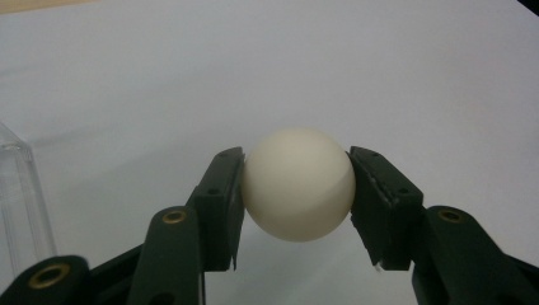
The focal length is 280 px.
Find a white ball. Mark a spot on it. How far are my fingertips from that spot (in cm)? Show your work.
Where the fingertips would meet: pixel (293, 170), depth ≈ 11.4 cm
White ball: pixel (298, 179), depth ≈ 7.2 cm
Ahead = object depth - fingertip depth = 7.2 - 11.4 = -4.2 cm
Right of the fingertips ≈ -0.2 cm
Down from the fingertips ≈ 0.0 cm
Distance = √(ahead² + right² + down²) = √((-4.2)² + (-0.2)² + 0.0²) = 4.2 cm
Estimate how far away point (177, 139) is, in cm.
18.9
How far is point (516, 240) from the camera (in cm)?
20.2
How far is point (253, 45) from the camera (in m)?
0.24
